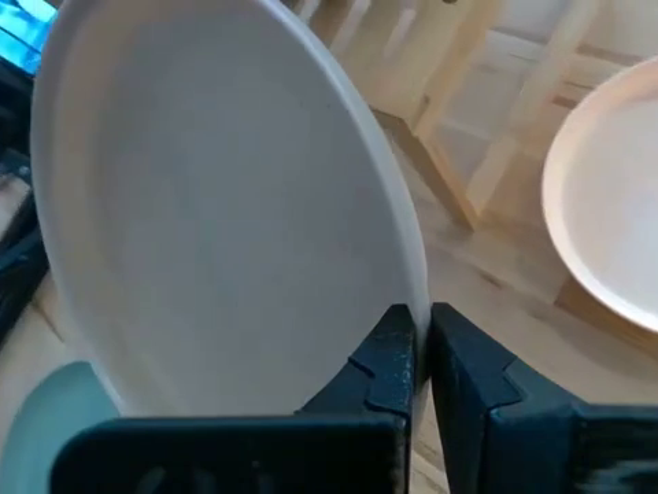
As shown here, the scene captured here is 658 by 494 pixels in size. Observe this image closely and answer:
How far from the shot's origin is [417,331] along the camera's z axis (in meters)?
0.089

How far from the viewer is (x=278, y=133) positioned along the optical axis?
12.9 centimetres

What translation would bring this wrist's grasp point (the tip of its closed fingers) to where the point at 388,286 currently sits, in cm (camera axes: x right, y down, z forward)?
(-0.7, -0.8, 0.8)

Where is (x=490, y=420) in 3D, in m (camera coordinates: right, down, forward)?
(0.022, 0.024, 0.059)

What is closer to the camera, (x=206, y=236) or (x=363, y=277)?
(x=363, y=277)

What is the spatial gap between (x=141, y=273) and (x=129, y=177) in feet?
0.124

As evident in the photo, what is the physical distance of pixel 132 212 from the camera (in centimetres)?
17.9

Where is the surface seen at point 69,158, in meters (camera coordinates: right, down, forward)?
(-0.097, -0.033, 0.177)

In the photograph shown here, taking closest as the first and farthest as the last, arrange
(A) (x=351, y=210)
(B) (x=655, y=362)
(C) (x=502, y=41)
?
(A) (x=351, y=210) → (B) (x=655, y=362) → (C) (x=502, y=41)

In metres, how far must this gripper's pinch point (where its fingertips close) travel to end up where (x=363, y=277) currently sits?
0.022

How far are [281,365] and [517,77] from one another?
296mm

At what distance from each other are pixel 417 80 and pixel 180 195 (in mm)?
101

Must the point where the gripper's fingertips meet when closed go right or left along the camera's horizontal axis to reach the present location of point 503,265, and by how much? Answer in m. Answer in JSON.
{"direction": "right", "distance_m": 0.101}

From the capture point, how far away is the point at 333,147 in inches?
4.59

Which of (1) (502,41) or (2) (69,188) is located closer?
(2) (69,188)

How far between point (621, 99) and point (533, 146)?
2.62 inches

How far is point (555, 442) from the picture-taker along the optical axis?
4.2cm

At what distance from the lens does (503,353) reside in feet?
0.246

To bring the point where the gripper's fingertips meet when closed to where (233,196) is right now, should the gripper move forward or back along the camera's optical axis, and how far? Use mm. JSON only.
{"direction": "forward", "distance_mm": 44}

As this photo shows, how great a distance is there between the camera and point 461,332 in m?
0.085

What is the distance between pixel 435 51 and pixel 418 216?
0.179 m

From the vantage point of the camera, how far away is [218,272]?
16.6 cm

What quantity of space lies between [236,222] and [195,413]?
77mm

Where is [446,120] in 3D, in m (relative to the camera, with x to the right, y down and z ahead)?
(0.095, -0.103, 0.351)

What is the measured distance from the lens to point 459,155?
13.32 inches

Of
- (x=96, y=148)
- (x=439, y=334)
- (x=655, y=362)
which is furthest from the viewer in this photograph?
(x=655, y=362)
